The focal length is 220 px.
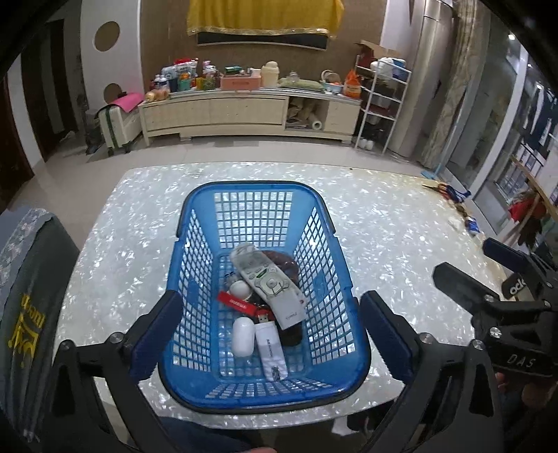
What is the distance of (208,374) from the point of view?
223 millimetres

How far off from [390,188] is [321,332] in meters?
0.504

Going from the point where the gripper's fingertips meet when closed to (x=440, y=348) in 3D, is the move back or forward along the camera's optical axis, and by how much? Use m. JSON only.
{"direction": "back", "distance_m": 0.077}

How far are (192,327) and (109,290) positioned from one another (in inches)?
8.69

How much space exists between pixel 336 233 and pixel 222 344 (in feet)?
1.007

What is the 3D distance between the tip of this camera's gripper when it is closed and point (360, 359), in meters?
0.114

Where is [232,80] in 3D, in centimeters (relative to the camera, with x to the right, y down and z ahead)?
(-29.2, -103.8, 118.7)

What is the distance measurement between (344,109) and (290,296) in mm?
1715

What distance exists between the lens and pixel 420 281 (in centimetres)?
36.9

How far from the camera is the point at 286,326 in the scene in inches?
9.92

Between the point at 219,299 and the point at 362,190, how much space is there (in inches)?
18.07

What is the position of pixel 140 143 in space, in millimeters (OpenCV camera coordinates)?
(-1232, -809, 1565)

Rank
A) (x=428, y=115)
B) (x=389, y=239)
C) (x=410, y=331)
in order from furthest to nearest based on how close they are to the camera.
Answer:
1. (x=428, y=115)
2. (x=389, y=239)
3. (x=410, y=331)

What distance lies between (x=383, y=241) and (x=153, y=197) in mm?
549

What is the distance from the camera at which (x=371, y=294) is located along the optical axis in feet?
0.337

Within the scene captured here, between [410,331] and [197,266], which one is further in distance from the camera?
[197,266]

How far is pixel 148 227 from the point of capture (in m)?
0.400

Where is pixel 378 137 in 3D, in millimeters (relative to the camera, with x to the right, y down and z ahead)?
(982, -890, 1718)

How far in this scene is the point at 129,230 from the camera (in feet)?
1.280

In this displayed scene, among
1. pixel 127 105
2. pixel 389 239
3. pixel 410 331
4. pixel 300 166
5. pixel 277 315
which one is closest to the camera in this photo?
pixel 410 331

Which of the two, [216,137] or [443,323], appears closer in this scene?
[443,323]

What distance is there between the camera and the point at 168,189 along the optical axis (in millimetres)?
482

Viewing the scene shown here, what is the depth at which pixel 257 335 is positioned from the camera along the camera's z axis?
0.848 feet

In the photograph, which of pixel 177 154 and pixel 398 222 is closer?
pixel 398 222

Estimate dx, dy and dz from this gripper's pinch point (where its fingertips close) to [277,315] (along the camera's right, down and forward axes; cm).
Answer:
(0.4, 7.3, 13.1)

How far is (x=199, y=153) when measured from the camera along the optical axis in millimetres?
1460

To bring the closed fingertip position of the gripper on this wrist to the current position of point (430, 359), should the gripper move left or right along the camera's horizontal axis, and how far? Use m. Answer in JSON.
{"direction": "right", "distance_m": 0.057}
